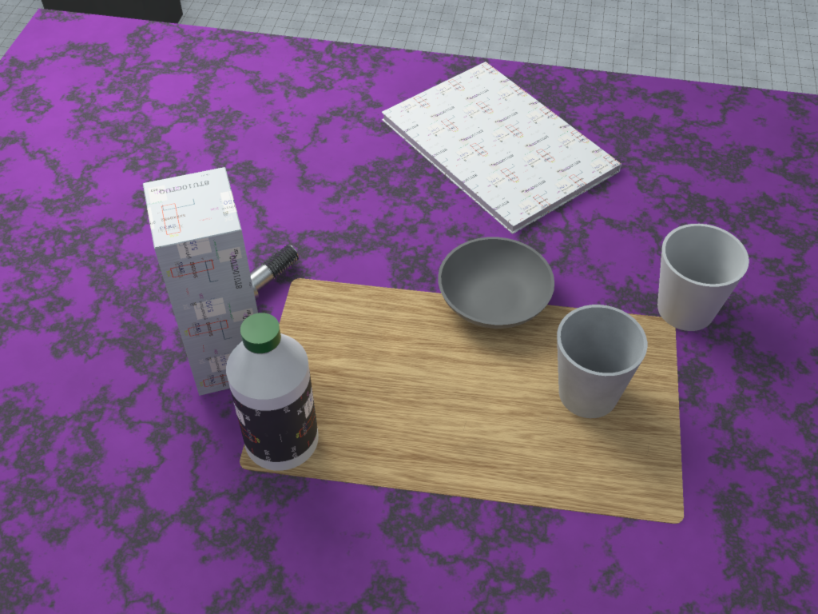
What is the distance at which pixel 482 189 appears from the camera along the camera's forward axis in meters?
1.044

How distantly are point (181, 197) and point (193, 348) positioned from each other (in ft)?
0.467

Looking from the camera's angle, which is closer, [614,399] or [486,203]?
[614,399]

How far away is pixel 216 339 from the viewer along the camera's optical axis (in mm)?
831

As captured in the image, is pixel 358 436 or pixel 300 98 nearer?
pixel 358 436

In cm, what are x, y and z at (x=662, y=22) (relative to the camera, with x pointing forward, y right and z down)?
(242.7, 64.7, -72.5)

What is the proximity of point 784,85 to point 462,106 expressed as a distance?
143.2cm

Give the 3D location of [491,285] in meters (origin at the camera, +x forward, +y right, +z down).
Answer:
(0.965, 0.084, -0.021)

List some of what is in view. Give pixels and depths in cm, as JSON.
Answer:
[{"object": "bottle", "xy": [272, 395], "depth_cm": 74.9}, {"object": "cup", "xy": [698, 264], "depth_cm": 94.1}]

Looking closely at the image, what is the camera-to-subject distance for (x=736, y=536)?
31.37 inches

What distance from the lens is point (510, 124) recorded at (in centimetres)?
111.4

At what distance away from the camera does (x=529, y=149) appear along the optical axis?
108.5cm

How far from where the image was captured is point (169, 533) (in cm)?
79.9

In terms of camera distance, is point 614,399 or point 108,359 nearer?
point 614,399

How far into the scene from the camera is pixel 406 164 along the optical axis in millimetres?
1088

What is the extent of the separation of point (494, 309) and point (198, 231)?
1.076ft

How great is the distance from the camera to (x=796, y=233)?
3.341 ft

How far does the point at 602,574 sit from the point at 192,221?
1.429 feet
